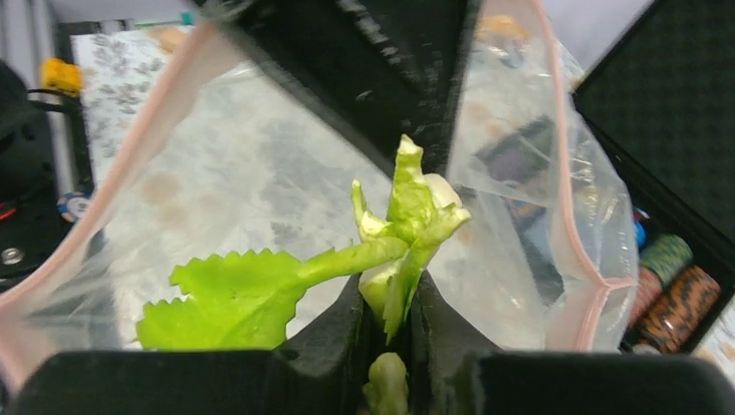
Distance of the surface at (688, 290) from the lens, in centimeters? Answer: I'd say 43.0 cm.
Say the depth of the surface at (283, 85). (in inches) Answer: The camera is 4.0 in from the surface at (283, 85).
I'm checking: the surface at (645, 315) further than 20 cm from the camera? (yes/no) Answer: yes
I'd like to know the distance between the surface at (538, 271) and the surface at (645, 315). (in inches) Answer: 4.4 in
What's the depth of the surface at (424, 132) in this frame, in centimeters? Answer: About 12.2 cm.
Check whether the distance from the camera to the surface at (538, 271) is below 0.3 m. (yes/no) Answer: no
